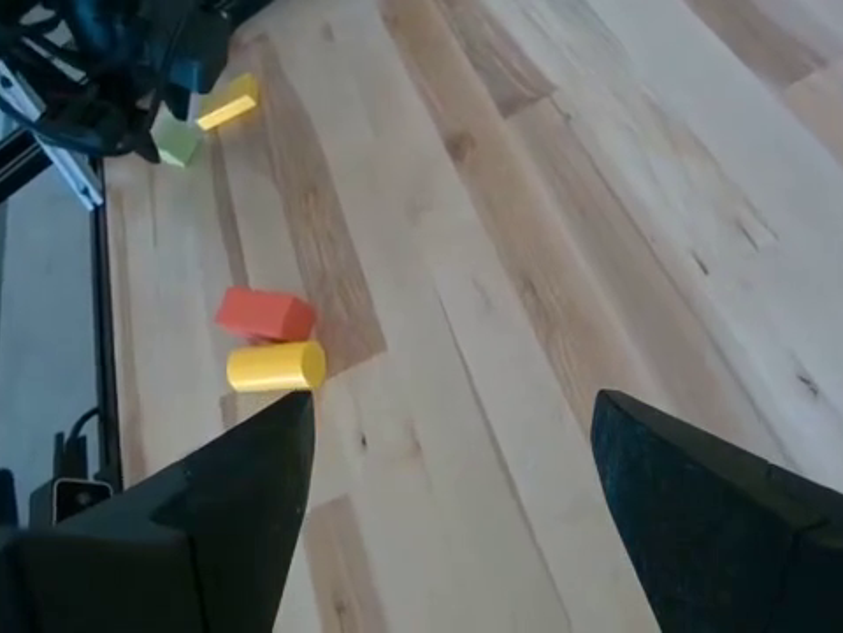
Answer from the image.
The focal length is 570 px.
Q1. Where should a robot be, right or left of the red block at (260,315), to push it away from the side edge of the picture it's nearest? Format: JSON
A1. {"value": "left"}

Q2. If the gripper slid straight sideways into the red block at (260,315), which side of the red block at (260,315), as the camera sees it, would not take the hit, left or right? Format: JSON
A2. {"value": "left"}

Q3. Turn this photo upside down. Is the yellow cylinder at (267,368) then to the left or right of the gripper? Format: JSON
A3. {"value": "right"}

